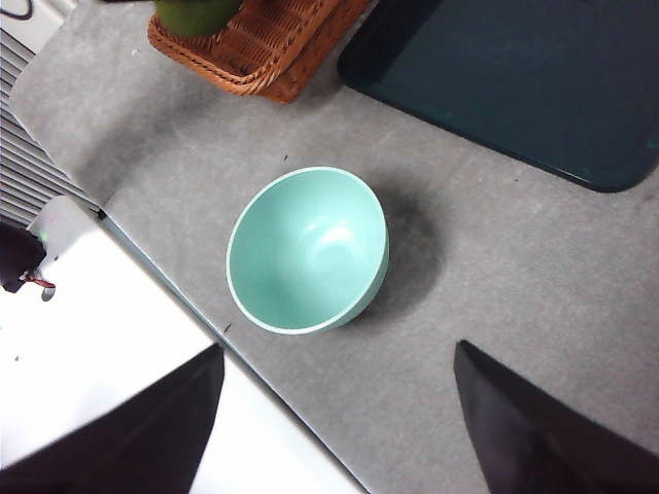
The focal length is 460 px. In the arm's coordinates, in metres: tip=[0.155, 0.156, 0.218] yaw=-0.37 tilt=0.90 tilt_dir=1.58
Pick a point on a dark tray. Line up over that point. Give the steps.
Dark tray: at (515, 82)
Going straight down, the gripper lands at: (471, 421)
Gap right in the picture ≈ 0.060 m
Gap up in the picture ≈ 0.237 m
Picture right, in the arm's axes = (cos(yaw), sin(yaw)) = (cos(-0.37), sin(-0.37)) = (0.932, -0.362)
Picture up, in the arm's axes = (-sin(yaw), cos(yaw)) = (0.362, 0.932)
Move = gap right × picture right + gap up × picture up = 0.060 × (0.932, -0.362) + 0.237 × (0.362, 0.932) = (0.142, 0.199) m
New position = tip + move = (0.155, 0.156) + (0.142, 0.199) = (0.297, 0.355) m
Distance to move = √(0.142² + 0.199²) = 0.244 m
Lined up before the move (within 0.02 m)? 0.244 ≥ 0.02, so no
